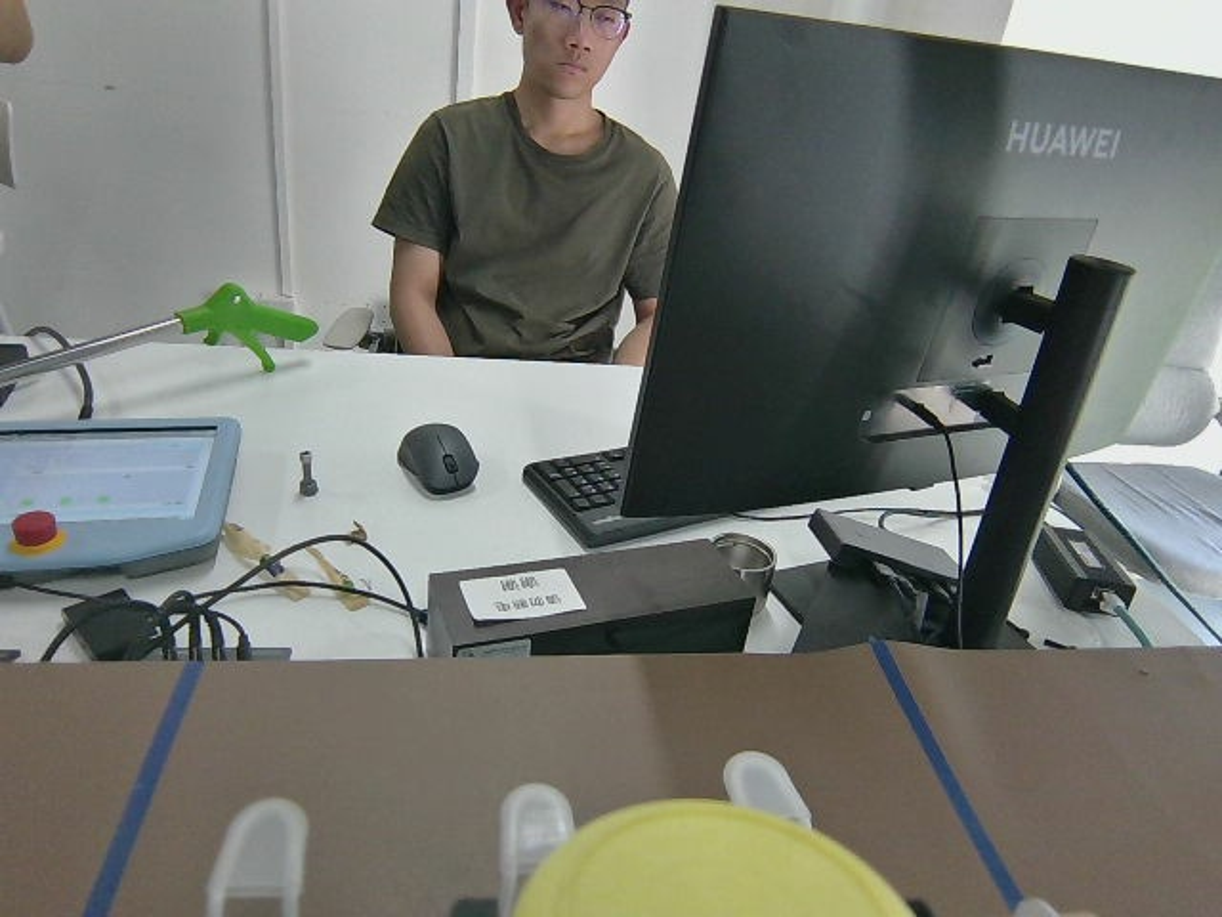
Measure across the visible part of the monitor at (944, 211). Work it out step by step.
Actual span ~ 31.8 cm
Opposite edges: (904, 487), (970, 43)
Span in the image = sqrt((970 - 904)**2 + (487 - 43)**2) = 449 px
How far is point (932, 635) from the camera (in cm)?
70.1
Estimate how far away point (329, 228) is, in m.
2.23
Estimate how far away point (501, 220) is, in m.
1.45
